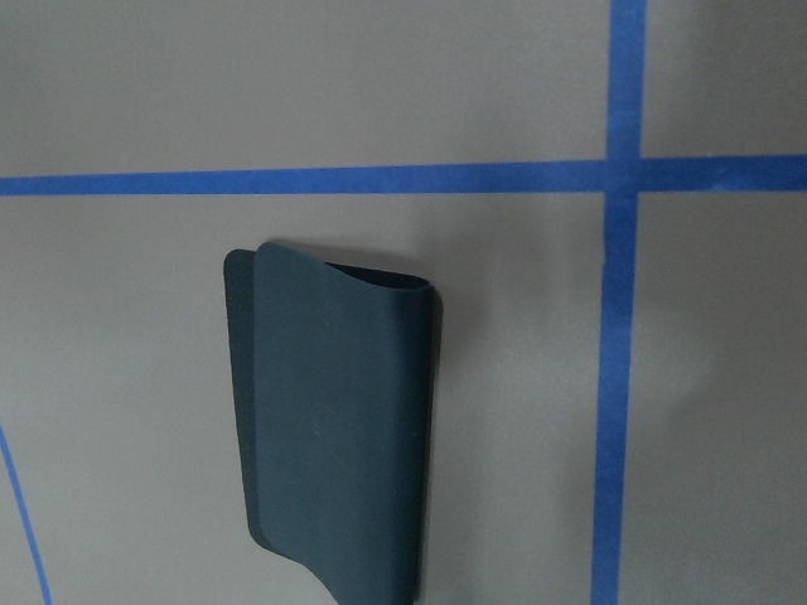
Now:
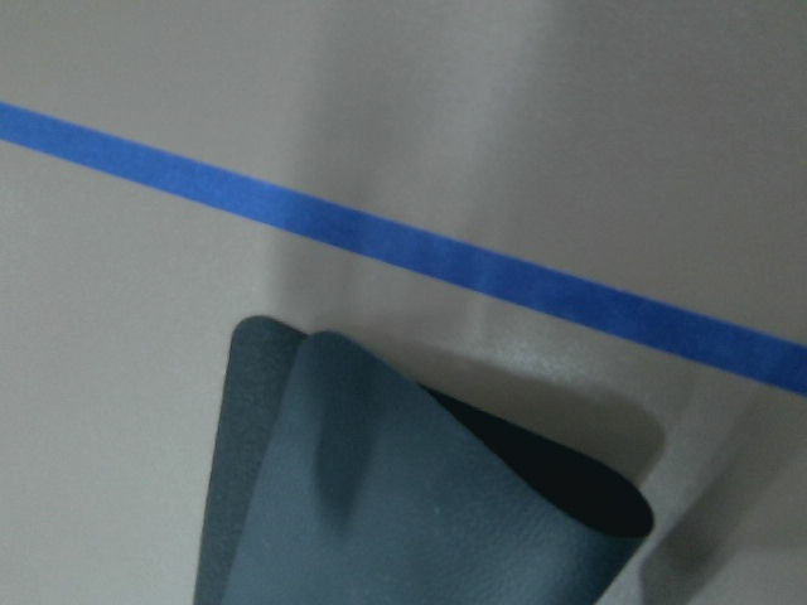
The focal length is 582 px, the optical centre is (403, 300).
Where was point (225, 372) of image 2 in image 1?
[226, 291]
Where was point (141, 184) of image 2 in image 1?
[170, 194]
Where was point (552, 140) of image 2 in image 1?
[328, 103]
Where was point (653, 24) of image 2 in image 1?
[345, 38]
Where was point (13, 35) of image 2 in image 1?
[108, 139]
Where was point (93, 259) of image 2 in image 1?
[156, 246]
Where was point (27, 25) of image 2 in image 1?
[113, 132]
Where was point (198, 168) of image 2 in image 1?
[192, 175]
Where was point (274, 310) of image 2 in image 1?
[240, 242]
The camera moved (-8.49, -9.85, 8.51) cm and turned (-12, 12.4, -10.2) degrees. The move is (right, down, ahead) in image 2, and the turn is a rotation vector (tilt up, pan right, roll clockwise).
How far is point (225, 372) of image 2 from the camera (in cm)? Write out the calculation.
Match in image 1: (226, 291)
Lens distortion: small
Without the rotation = (226, 291) rotated by (12, -12.4, 10.2) degrees = (84, 112)
Disparity in y = 112 - 372 = -260 px
Pixels from centre = 112 - 300 = -188 px
Depth = (focal length * move down - pixels from centre * move ahead) / disparity = (582 * (-9.85) - (-188) * 8.51) / (-260) = (-5732.7 - (-1599.88)) / (-260) = -4132.82 / (-260) = 15.9 cm
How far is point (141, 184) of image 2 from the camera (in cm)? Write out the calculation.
Match in image 1: (170, 194)
Lens distortion: small
Without the rotation = (170, 194) rotated by (12, -12.4, 10.2) degrees = (22, -23)
Disparity in y = -23 - 184 = -207 px
Pixels from centre = -23 - 300 = -323 px
Depth = (focal length * move down - pixels from centre * move ahead) / disparity = (582 * (-9.85) - (-323) * 8.51) / (-207) = (-5732.7 - (-2748.73)) / (-207) = -2983.97 / (-207) = 14.4 cm
